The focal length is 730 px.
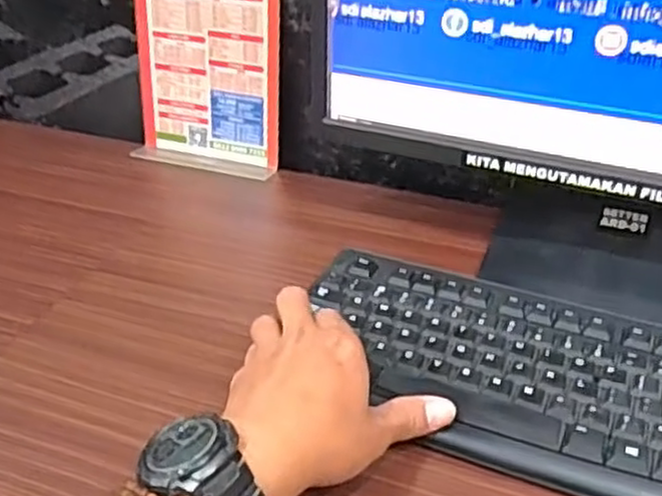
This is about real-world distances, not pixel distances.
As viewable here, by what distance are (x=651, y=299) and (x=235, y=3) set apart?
43.6 cm

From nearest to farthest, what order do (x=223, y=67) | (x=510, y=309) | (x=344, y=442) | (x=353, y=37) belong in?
(x=344, y=442) → (x=510, y=309) → (x=353, y=37) → (x=223, y=67)

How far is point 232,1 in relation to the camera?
67.1 centimetres

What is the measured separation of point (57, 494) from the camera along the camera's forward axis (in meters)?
0.393

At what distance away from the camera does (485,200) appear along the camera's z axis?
686 millimetres

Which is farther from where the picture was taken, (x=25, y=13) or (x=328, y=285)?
(x=25, y=13)

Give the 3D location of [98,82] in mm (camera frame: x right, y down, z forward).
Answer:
(-248, -177, 787)

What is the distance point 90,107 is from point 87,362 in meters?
0.457

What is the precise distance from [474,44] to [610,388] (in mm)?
252

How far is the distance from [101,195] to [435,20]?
0.347 metres

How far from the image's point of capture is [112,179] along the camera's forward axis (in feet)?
2.300

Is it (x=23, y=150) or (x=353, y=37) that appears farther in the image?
(x=23, y=150)

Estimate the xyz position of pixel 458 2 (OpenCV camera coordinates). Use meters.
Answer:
(0.088, -0.169, 0.508)

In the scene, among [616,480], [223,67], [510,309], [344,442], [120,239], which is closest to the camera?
[344,442]

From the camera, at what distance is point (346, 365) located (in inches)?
14.92

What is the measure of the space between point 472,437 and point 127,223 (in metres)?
0.371

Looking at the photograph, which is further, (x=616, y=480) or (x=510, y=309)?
(x=510, y=309)

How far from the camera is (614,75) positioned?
1.605 ft

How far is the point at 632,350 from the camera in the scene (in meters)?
0.461

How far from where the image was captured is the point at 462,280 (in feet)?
1.713

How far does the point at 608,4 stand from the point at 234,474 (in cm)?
37.2

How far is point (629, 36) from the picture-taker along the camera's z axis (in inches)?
18.56

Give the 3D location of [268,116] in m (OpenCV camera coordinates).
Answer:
(-0.059, -0.126, 0.705)
